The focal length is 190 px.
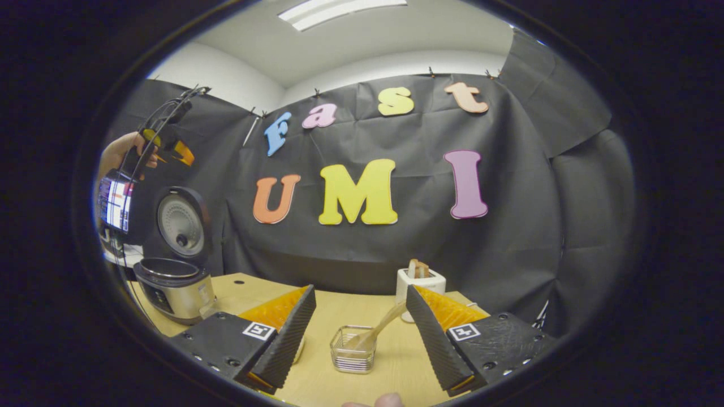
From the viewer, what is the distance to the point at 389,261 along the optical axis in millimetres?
709

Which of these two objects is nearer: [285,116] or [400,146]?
[400,146]

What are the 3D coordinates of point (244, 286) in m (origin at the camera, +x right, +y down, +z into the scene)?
(-0.564, 0.370, 0.724)

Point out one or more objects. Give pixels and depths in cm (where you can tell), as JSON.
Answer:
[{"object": "wooden spoon", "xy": [378, 329], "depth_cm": 27.4}, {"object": "toaster", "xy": [418, 281]}]

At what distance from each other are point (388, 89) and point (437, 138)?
535mm

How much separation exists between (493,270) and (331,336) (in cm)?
63.6

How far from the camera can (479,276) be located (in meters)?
0.593

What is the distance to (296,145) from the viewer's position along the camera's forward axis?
1.004 metres

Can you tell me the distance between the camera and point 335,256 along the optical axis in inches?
30.85

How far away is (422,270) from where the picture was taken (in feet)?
1.830

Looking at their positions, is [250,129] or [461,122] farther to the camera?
[250,129]

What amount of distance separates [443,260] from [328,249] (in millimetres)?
486

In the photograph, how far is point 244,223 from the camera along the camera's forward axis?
0.985 metres

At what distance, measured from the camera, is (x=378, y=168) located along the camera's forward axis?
30.53 inches

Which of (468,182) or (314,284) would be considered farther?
(314,284)

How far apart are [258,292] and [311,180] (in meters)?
0.672

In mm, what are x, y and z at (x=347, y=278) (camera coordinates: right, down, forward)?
(-53, 285, 762)

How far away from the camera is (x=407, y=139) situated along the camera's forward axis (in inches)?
29.61
